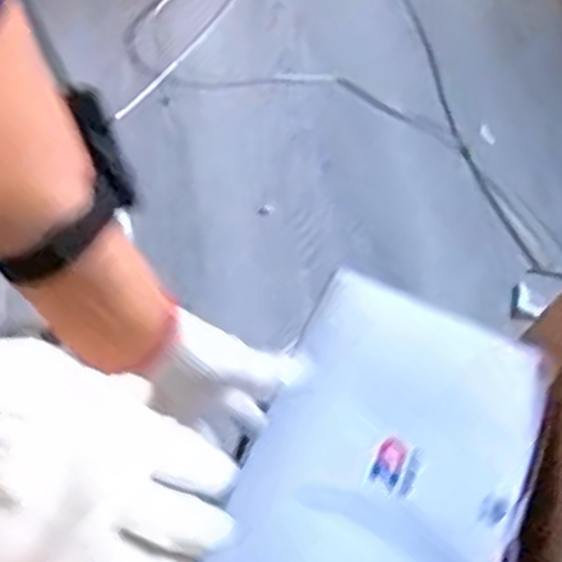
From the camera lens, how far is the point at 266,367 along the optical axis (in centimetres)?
52.6

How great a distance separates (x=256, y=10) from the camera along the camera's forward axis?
1.293 meters

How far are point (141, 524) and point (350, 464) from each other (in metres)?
0.303

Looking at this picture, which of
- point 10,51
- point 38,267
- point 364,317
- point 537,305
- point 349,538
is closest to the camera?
point 10,51

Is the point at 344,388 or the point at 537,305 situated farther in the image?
the point at 537,305

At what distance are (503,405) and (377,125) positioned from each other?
2.148 ft

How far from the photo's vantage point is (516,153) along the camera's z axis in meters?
1.223

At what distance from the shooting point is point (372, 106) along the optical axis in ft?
4.077

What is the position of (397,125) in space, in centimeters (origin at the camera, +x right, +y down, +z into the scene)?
(15.9, -21.2, 123.2)

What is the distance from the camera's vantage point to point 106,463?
0.341m

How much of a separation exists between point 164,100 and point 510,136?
0.477m

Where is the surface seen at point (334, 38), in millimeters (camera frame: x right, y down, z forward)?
(77, -354, 1319)

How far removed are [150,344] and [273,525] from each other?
0.199m

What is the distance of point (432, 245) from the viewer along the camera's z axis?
1.166 m

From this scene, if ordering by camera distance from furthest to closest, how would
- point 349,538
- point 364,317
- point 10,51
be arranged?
point 364,317, point 349,538, point 10,51

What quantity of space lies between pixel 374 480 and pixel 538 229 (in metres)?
0.626

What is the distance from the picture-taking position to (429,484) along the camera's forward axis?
0.634 metres

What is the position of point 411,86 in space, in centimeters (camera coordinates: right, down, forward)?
(18.4, -27.4, 127.3)

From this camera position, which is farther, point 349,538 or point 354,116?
point 354,116

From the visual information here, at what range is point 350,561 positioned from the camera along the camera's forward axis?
60.7 cm

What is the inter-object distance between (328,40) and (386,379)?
0.777 m

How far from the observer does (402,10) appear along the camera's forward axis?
4.466 ft
